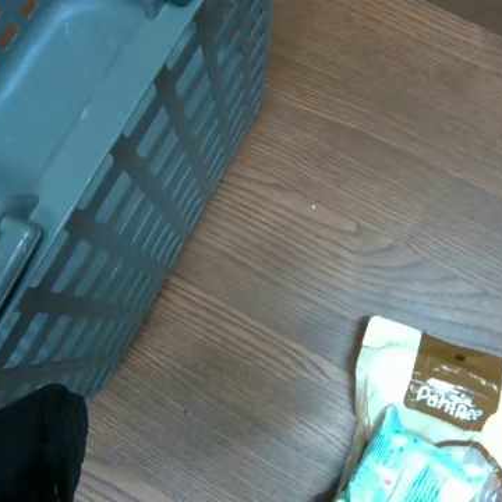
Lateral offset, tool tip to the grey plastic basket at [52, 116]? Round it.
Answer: left: 9 in
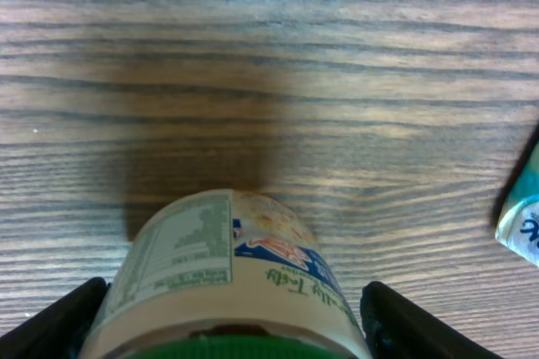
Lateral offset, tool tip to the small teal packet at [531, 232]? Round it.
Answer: right: 4 in
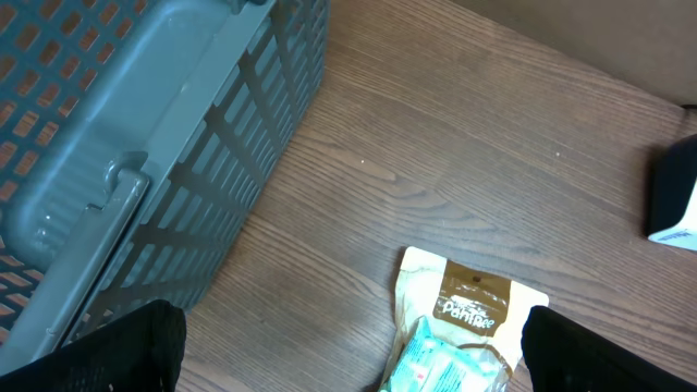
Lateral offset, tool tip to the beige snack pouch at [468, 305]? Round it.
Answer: right: 5 in
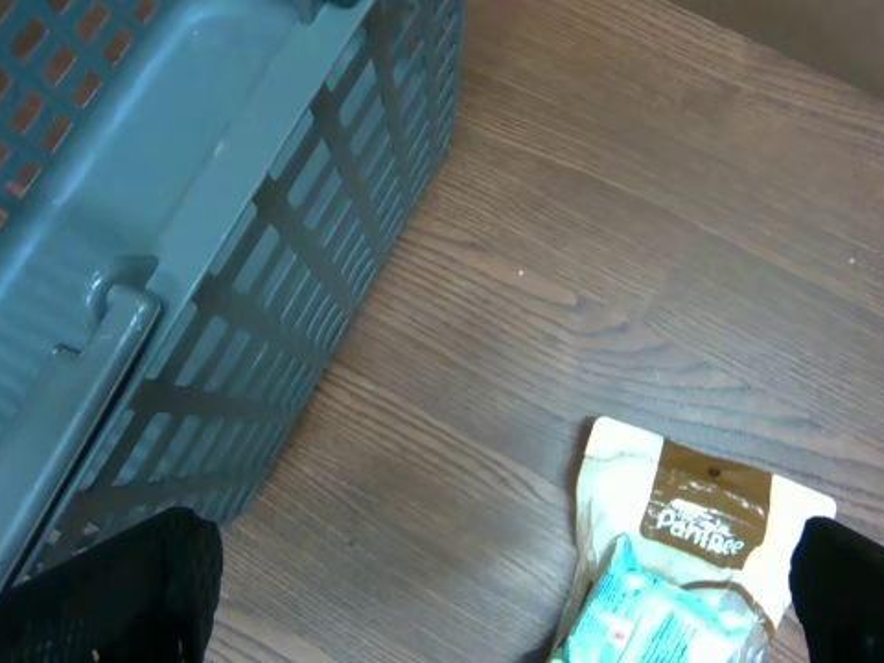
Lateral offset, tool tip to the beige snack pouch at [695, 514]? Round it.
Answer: right: 5 in
